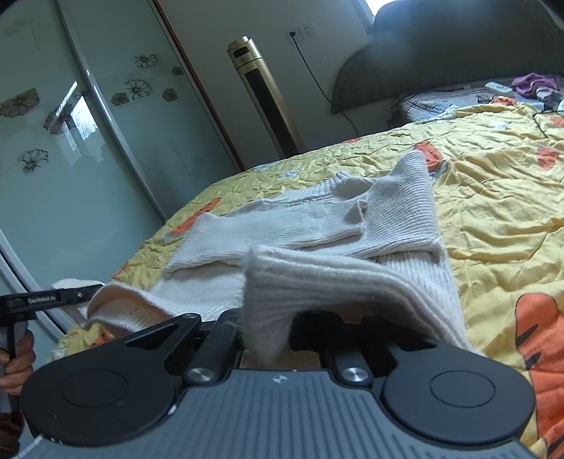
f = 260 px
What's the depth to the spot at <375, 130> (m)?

approximately 1.38 m

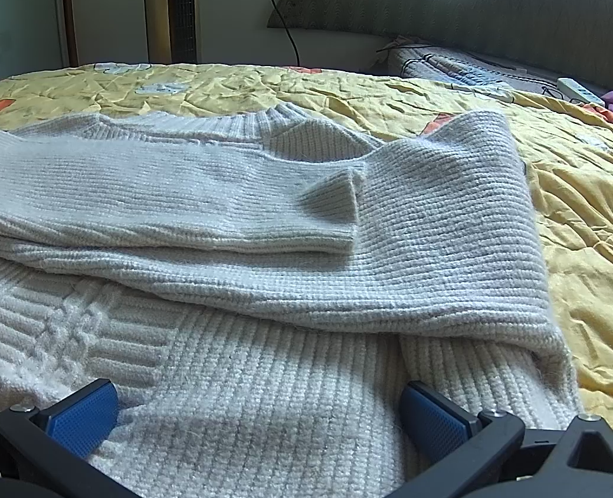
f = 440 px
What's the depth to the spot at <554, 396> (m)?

approximately 0.14 m

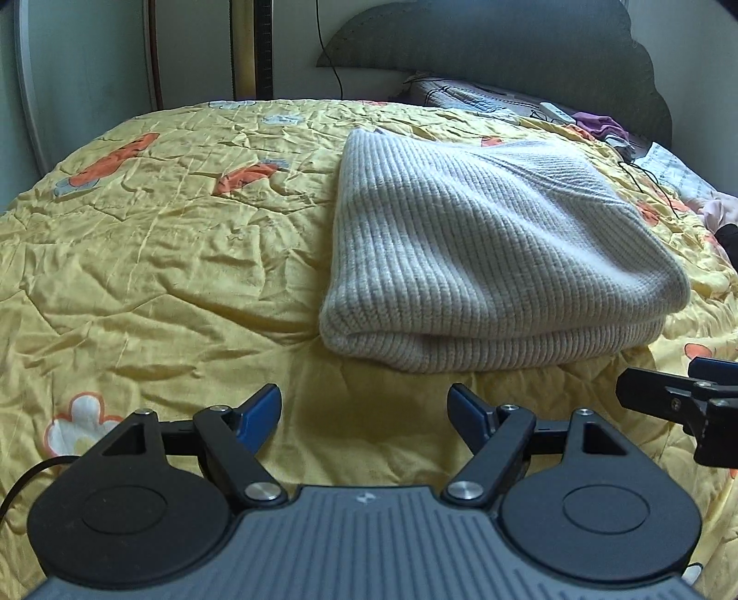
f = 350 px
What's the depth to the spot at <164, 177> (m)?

approximately 0.34 m

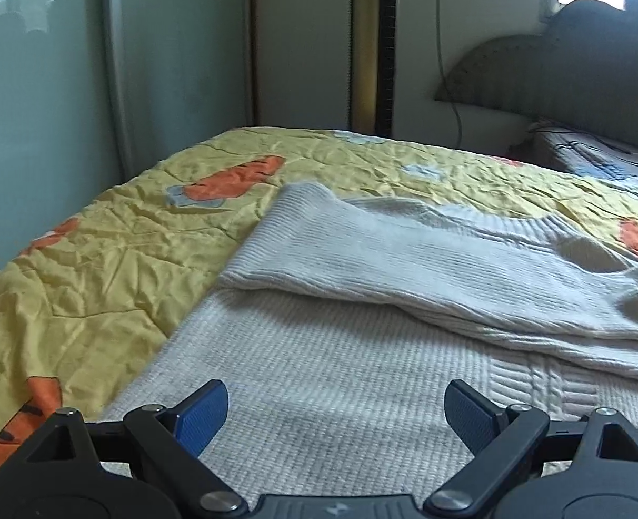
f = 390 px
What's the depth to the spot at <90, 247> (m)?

approximately 0.38 m

